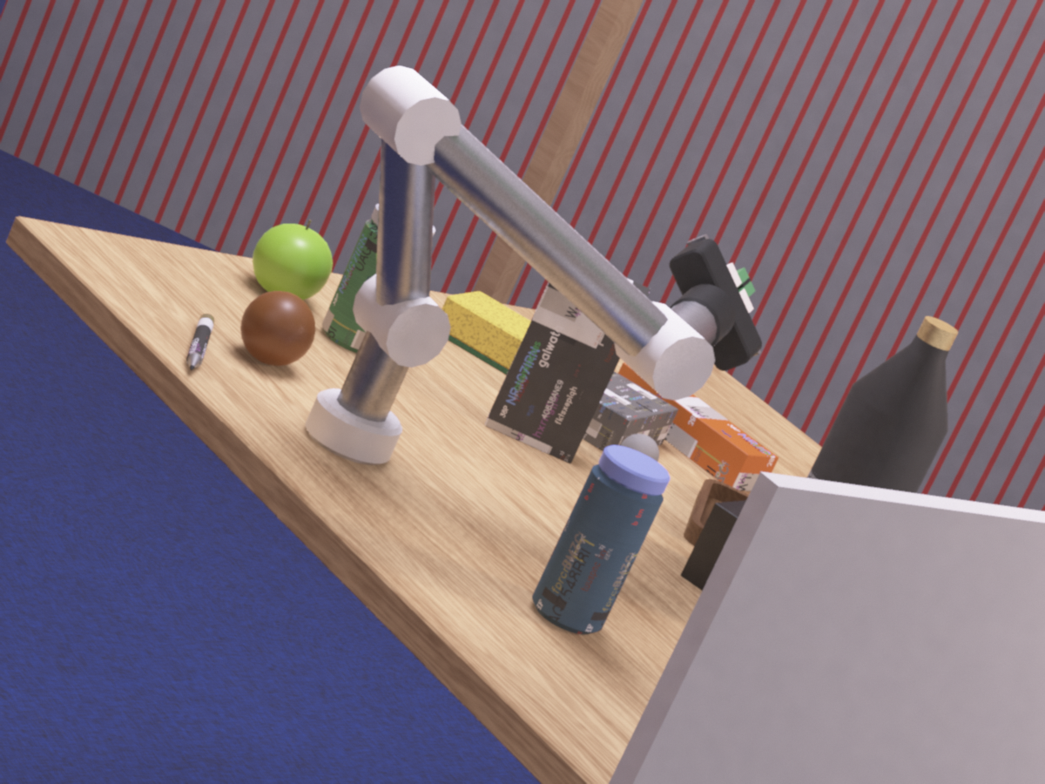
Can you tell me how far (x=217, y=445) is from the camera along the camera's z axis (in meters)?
2.501

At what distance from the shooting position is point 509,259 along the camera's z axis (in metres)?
4.269

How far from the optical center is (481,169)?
7.997 feet

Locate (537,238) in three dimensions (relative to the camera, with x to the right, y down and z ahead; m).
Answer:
(0.012, -0.126, 2.456)

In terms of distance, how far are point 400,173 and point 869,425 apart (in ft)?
1.433

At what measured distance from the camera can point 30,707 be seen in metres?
3.491

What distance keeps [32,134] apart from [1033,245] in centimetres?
179.4

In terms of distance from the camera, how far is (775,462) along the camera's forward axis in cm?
293.4

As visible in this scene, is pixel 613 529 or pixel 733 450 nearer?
pixel 613 529

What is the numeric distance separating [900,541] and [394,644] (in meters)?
2.047

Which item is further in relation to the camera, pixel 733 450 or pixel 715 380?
pixel 715 380

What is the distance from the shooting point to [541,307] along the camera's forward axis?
2.737 meters

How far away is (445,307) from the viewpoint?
296.6 centimetres

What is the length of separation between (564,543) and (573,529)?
0.014m

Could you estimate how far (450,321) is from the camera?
9.729ft

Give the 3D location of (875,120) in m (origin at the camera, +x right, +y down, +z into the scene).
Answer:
(0.610, -0.468, 5.186)

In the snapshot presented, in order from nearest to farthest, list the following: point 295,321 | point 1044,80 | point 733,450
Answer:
point 295,321 < point 733,450 < point 1044,80

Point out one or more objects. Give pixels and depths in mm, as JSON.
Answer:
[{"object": "jar", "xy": [601, 540], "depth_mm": 2357}, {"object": "marker", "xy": [200, 341], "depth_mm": 2612}]
